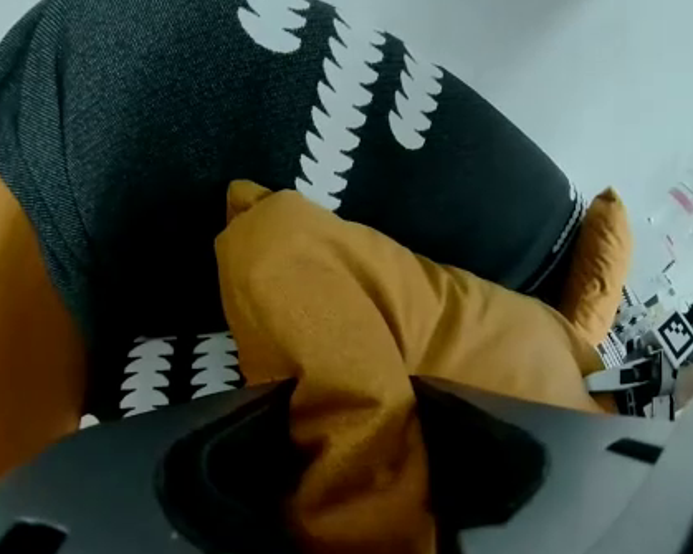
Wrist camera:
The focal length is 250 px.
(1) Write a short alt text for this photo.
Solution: A gripper's wrist camera view of a mustard-orange cushion against a dark cushion with white leaf-like patterns.
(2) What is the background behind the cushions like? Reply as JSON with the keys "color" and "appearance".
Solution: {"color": "pale grey-white", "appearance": "mostly plain"}
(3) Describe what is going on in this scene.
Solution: A dark gripper is at the bottom of the view, with mustard-orange fabric between its two fingers. Behind the fabric is a dark cushion with white leaf-like patterns, and a pale background is visible at the top right. Some cluttered items, including a black-and-white square marker, are at the right edge.
(4) Please verify whether the lens is less than 20 centimeters from point (301, 116). Return a boolean.
Solution: True
(5) distance the point near (151, 83) and point (334, 66)
Use centimetres. A rough figure will do. Digits only.
Solution: 12
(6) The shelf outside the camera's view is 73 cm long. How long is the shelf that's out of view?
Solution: 73 cm
